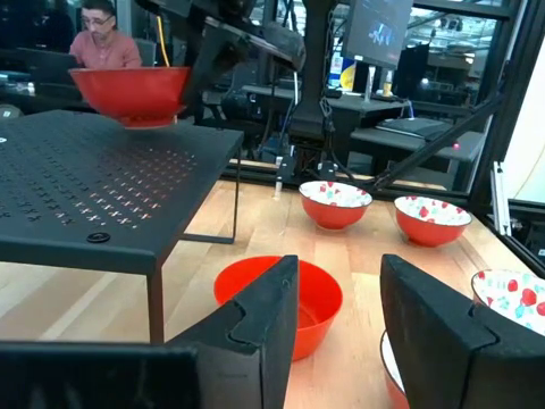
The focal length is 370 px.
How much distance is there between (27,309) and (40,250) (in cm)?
24.6

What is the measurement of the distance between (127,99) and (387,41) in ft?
3.560

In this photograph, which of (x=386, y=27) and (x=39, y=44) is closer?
(x=386, y=27)

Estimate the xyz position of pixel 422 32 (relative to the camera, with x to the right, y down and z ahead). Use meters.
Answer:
(0.981, -1.120, 2.319)

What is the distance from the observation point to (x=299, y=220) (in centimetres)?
61.0

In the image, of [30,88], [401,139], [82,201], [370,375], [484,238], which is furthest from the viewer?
[30,88]

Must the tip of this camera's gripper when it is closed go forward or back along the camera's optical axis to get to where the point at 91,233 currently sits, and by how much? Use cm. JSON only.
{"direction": "forward", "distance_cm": 7.1}

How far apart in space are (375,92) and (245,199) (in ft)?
3.277

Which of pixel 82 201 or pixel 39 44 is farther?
pixel 39 44

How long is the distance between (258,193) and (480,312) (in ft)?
2.138

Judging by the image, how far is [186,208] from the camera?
21.9 centimetres

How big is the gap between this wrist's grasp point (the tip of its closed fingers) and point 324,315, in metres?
0.256

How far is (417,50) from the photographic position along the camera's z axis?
2.284m

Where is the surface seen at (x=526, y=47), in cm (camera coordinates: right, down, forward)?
(42.7, -26.5, 58.3)

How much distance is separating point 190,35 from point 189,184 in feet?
0.575

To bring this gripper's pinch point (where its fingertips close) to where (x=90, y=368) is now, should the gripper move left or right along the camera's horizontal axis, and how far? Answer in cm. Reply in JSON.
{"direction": "left", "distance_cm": 3.6}

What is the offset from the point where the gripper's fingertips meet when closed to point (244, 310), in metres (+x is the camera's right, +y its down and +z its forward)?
(-0.024, 0.000, -0.037)

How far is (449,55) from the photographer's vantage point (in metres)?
2.336

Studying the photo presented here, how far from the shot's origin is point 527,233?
62.7cm

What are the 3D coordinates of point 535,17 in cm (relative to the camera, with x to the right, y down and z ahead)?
(43.6, -31.0, 57.4)

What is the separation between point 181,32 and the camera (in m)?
0.357

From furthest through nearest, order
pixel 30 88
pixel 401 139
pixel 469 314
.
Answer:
pixel 30 88 → pixel 401 139 → pixel 469 314

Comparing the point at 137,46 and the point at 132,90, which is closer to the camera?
the point at 132,90

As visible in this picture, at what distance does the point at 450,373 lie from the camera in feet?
0.201

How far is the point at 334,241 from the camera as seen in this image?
0.547 meters

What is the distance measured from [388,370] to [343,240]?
304 millimetres

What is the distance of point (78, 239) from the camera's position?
17.3 centimetres
